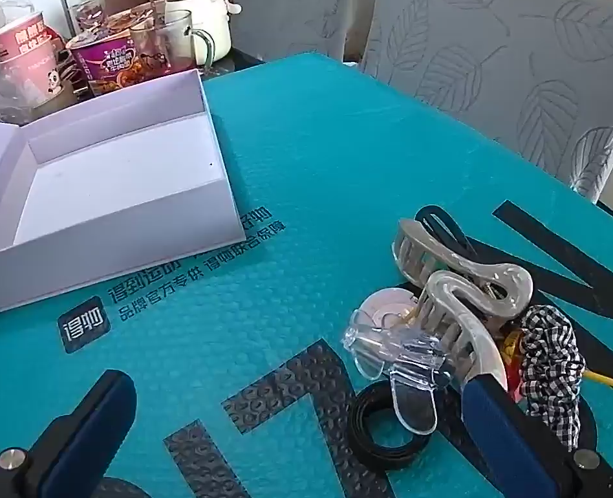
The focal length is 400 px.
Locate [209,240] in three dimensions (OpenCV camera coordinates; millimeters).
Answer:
(-69, -6, 280)

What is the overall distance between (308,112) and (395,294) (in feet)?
0.824

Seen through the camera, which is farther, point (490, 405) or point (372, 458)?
point (372, 458)

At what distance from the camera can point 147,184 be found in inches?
13.44

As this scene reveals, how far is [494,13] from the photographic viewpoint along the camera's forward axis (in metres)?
0.425

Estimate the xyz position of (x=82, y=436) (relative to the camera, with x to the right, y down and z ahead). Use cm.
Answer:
(-4.9, 4.1, 7.1)

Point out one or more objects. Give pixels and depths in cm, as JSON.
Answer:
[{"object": "box", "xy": [115, 196], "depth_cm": 33.3}, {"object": "clips", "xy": [452, 311], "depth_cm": 18.4}]

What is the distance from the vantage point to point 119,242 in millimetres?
252

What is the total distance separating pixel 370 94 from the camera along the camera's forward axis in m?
0.425

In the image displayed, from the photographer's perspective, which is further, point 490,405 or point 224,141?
point 224,141

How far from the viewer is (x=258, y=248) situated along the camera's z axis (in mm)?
283

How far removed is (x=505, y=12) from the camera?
1.362ft

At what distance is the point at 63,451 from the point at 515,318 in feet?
0.672

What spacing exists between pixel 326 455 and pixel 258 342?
0.261ft

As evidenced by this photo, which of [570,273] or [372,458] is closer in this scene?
[372,458]

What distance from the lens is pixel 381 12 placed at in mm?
519

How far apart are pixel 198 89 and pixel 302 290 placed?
0.278 meters

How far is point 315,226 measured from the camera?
0.295m
